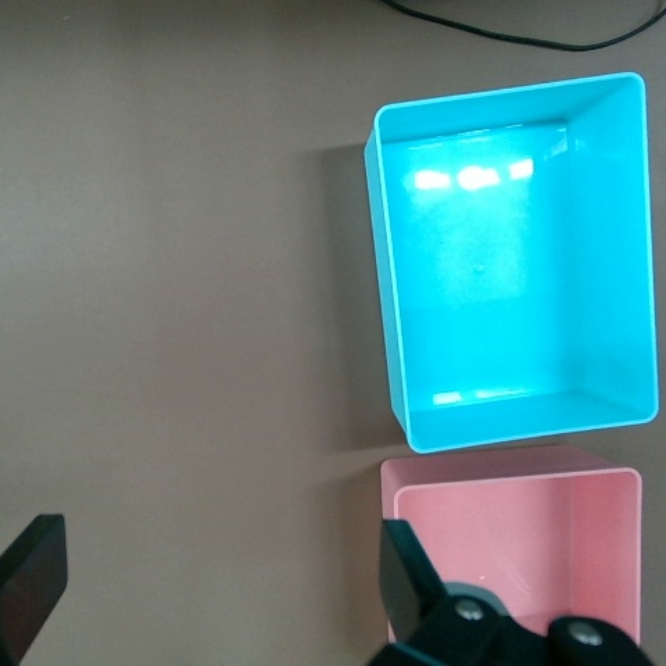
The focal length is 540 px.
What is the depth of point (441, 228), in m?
0.585
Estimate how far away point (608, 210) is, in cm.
53.3
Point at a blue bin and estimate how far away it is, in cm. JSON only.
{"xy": [511, 204], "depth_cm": 58.3}
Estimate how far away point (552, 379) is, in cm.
60.3
